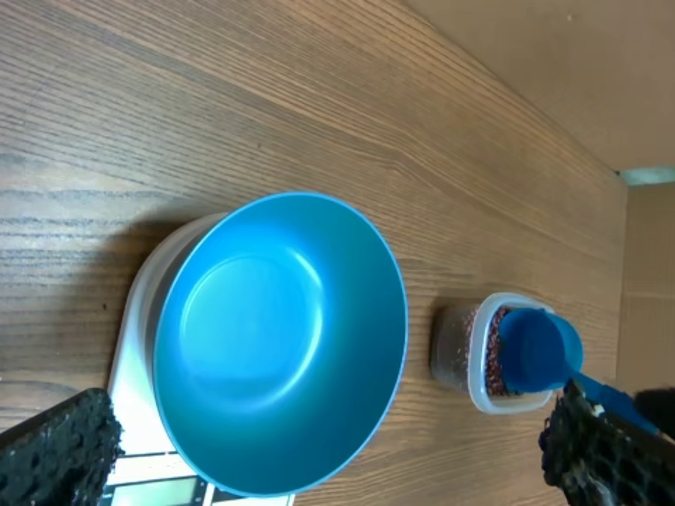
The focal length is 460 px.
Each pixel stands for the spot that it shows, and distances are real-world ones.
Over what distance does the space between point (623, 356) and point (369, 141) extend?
27.83 inches

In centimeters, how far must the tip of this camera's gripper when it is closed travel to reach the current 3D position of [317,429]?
21.7

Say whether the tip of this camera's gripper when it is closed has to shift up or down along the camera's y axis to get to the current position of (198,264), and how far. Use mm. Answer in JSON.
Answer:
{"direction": "up", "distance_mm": 27}

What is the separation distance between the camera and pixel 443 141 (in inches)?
19.68

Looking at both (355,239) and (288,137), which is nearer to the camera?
(355,239)

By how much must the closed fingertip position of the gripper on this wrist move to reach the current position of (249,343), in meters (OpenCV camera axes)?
(-0.057, 0.026, 0.205)

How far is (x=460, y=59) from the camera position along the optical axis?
1.702 ft

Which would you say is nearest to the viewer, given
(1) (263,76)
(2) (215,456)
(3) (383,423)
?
(2) (215,456)

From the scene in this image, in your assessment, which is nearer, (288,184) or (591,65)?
(288,184)

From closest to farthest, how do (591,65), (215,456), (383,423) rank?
1. (215,456)
2. (383,423)
3. (591,65)

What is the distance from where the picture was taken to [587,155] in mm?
749

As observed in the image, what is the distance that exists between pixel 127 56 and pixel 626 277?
892 millimetres

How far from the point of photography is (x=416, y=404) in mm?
471

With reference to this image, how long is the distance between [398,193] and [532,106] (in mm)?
309

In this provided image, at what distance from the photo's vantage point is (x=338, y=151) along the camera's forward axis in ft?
1.321

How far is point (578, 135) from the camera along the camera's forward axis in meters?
0.696

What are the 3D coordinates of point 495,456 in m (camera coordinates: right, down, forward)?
(0.200, 0.256, 0.571)

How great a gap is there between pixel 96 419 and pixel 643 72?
637mm

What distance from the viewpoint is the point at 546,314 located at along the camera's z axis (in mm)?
448

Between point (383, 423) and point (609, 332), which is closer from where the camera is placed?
point (383, 423)

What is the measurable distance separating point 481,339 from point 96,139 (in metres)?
0.349

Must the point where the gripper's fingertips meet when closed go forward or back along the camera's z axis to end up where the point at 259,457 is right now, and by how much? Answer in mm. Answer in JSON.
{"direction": "forward", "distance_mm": 173}

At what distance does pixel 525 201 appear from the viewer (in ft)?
2.020

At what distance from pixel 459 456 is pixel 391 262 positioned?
33.8 cm

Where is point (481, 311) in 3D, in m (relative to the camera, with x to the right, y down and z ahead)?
(0.137, 0.055, 0.432)

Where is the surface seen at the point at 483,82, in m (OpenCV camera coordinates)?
(0.176, -0.207, 0.549)

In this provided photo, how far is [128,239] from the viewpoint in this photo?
0.954ft
